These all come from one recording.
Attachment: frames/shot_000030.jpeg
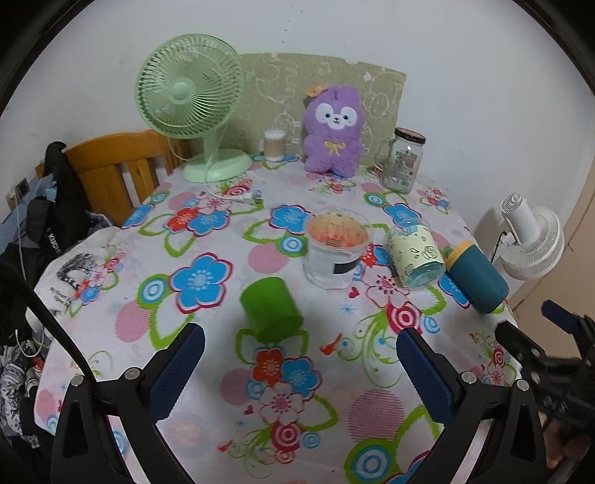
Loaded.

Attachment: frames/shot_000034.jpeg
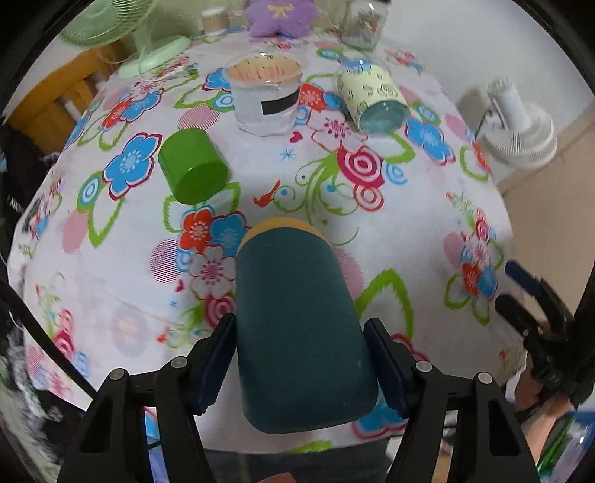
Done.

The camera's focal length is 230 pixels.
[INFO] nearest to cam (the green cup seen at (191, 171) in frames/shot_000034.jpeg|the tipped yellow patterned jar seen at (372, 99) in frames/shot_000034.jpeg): green cup
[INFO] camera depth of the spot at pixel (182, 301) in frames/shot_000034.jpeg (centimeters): 16.5
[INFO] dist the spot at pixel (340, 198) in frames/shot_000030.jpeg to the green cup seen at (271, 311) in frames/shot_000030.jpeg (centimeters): 30.6
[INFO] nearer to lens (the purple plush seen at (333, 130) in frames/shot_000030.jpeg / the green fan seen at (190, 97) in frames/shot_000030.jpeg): green fan
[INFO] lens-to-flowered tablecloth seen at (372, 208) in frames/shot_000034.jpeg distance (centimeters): 19.8
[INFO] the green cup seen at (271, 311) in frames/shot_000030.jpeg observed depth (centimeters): 19.9
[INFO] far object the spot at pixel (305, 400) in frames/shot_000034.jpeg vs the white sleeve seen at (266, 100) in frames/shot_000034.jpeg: white sleeve seen at (266, 100) in frames/shot_000034.jpeg
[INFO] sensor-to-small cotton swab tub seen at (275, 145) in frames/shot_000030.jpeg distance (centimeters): 51.5
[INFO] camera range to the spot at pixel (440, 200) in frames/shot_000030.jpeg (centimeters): 48.1
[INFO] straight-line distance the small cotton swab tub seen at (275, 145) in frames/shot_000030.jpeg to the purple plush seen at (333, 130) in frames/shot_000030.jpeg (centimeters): 15.5
